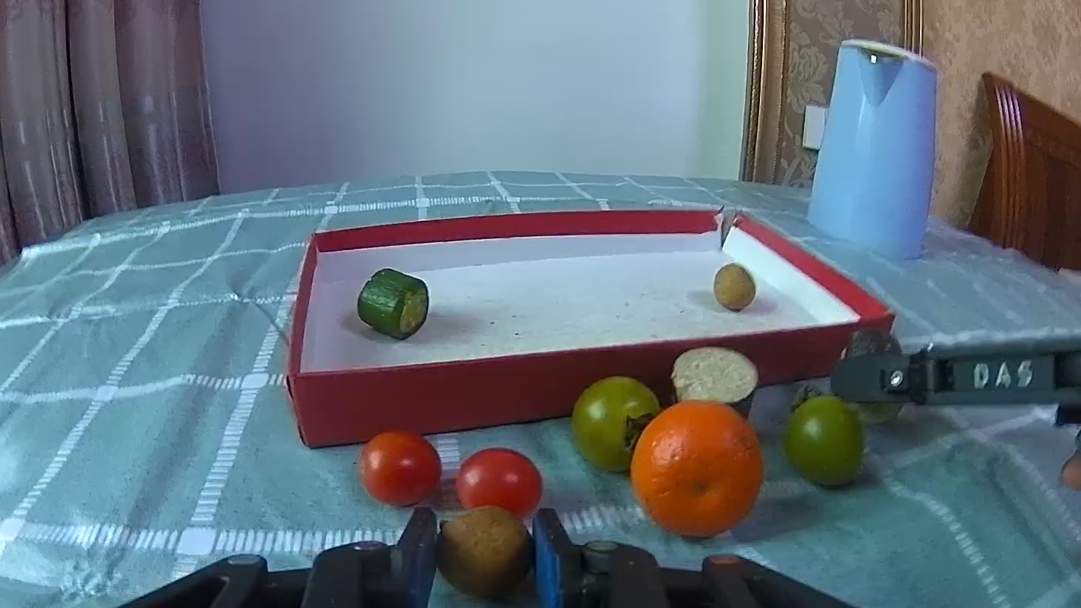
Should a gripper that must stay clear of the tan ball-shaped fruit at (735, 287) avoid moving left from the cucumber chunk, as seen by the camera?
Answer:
no
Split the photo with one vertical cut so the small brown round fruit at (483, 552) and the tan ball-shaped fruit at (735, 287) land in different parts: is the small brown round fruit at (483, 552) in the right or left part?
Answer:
left
